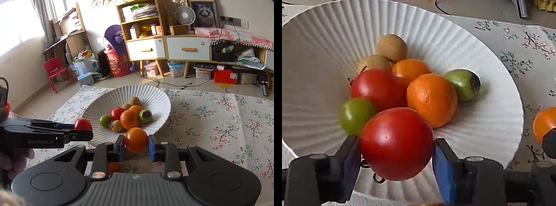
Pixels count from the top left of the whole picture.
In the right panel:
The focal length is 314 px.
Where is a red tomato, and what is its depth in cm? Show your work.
Location: (396, 144)
Edges: (371, 117), (423, 169)
Apparent span = sqrt((423 - 371)^2 + (169 - 117)^2) = 74 px
Physical span: about 3.4 cm
Distance from the camera = focal length * physical span / apparent span = 314 * 3.4 / 74 = 14.4 cm
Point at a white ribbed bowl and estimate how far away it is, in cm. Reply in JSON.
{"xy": [304, 70], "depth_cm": 24.1}
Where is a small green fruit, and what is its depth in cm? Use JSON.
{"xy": [356, 115], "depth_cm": 20.8}
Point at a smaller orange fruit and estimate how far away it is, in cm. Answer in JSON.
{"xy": [410, 69], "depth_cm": 26.0}
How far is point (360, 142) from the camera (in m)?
0.142
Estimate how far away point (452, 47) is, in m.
0.301
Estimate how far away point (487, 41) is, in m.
0.380
